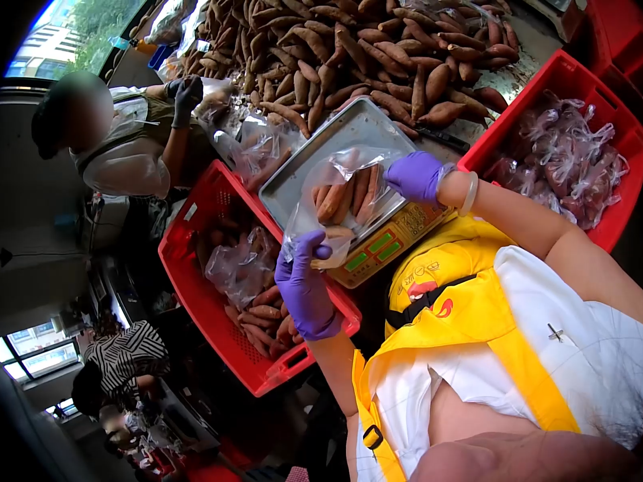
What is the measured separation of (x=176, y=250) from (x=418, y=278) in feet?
2.675

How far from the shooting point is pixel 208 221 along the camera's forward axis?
2.484ft

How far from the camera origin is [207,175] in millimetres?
687

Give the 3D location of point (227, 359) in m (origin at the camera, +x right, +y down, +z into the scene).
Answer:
(-0.306, 0.374, 0.681)

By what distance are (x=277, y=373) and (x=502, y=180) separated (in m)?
0.833

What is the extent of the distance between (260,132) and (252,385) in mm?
723

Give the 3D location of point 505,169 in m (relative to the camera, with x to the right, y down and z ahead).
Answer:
(0.496, -0.200, 0.516)

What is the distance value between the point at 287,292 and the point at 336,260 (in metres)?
0.085

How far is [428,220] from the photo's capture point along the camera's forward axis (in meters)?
0.519

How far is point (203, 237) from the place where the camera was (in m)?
0.775

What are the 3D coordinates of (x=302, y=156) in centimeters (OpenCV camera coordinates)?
(-4.6, -19.5, 54.7)

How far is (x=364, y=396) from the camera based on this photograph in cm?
21.9

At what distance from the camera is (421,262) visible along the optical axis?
394mm

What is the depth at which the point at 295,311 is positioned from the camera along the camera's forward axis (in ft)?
1.044

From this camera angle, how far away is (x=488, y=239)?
0.347m

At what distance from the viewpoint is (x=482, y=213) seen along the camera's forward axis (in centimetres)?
29.1

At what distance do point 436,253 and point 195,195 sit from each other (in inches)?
28.30

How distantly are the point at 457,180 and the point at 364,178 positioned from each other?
22.0 centimetres
